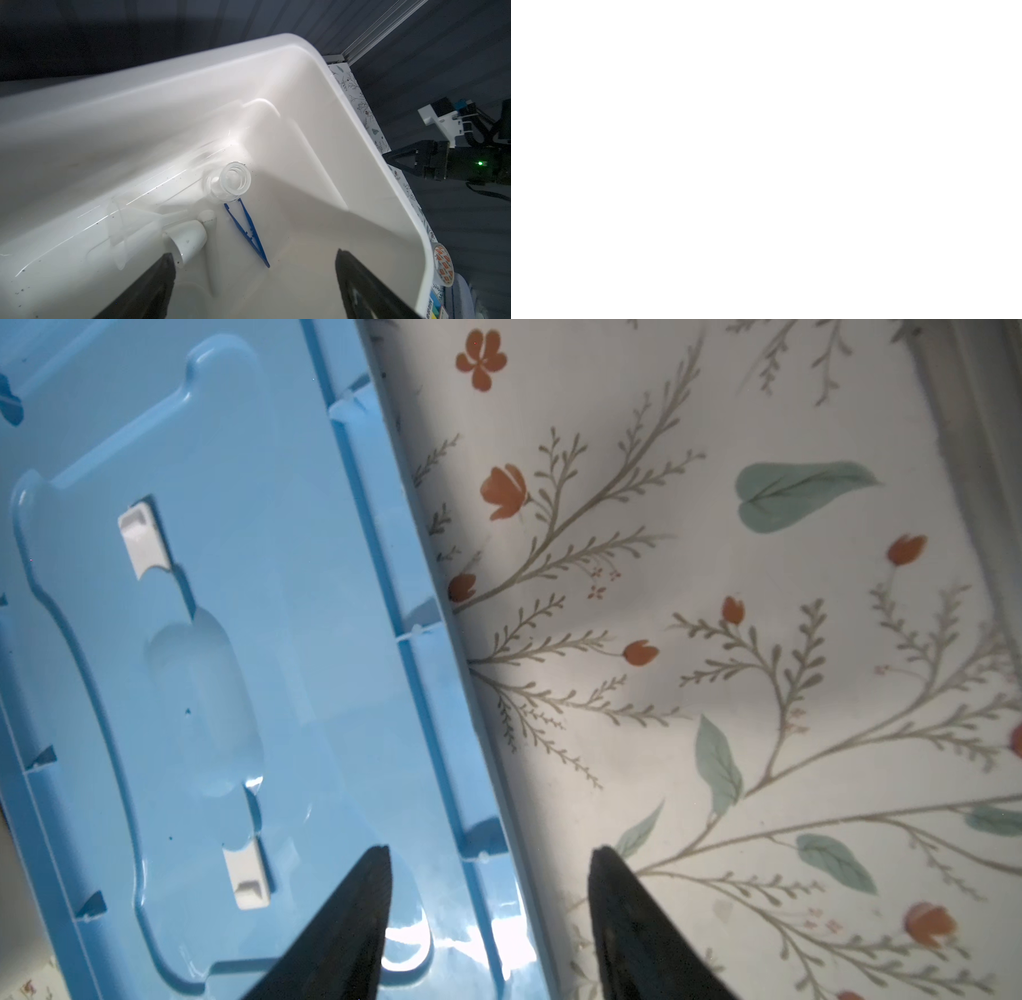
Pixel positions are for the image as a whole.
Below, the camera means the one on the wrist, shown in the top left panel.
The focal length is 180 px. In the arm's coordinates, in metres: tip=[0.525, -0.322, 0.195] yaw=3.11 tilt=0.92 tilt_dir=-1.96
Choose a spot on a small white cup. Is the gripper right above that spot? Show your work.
Small white cup: at (189, 240)
Going straight down, the gripper lands at: (203, 247)
Error right in the picture: about -0.018 m
Error up in the picture: about 0.008 m
Picture right, in the arm's axes = (cos(yaw), sin(yaw)) = (cos(3.11), sin(3.11)) = (-1.000, 0.032)
Picture up, in the arm's axes = (-sin(yaw), cos(yaw)) = (-0.032, -1.000)
Move = error right * picture right + error up * picture up = -0.018 * (-1.000, 0.032) + 0.008 * (-0.032, -1.000) = (0.018, -0.009) m
Target = tip + move = (0.525, -0.322) + (0.018, -0.009) = (0.543, -0.331) m
Length of the move = sqrt(0.018^2 + (-0.009)^2) = 0.02012 m
Lined up (within 0.02 m)? 0.02012 >= 0.02, so no
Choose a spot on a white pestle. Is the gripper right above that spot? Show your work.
White pestle: at (210, 248)
Going straight down, the gripper lands at: (203, 247)
Error right in the picture: about 0.014 m
Error up in the picture: about -0.004 m
Picture right, in the arm's axes = (cos(yaw), sin(yaw)) = (cos(3.11), sin(3.11)) = (-1.000, 0.032)
Picture up, in the arm's axes = (-sin(yaw), cos(yaw)) = (-0.032, -1.000)
Move = error right * picture right + error up * picture up = 0.014 * (-1.000, 0.032) + (-0.004) * (-0.032, -1.000) = (-0.014, 0.004) m
Target = tip + move = (0.525, -0.322) + (-0.014, 0.004) = (0.511, -0.318) m
Length of the move = sqrt((-0.014)^2 + 0.004^2) = 0.015 m
Lined up (within 0.02 m)? 0.015 < 0.02, so yes
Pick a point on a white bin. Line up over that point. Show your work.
White bin: at (359, 132)
Going straight down, the gripper lands at: (203, 247)
Error right in the picture: about 0.104 m
Error up in the picture: about 0.094 m
Picture right, in the arm's axes = (cos(yaw), sin(yaw)) = (cos(3.11), sin(3.11)) = (-1.000, 0.032)
Picture up, in the arm's axes = (-sin(yaw), cos(yaw)) = (-0.032, -1.000)
Move = error right * picture right + error up * picture up = 0.104 * (-1.000, 0.032) + 0.094 * (-0.032, -1.000) = (-0.107, -0.091) m
Target = tip + move = (0.525, -0.322) + (-0.107, -0.091) = (0.418, -0.413) m
Length of the move = sqrt((-0.107)^2 + (-0.091)^2) = 0.140 m
Lined up before moving (within 0.02 m)? 0.140 >= 0.02, so no
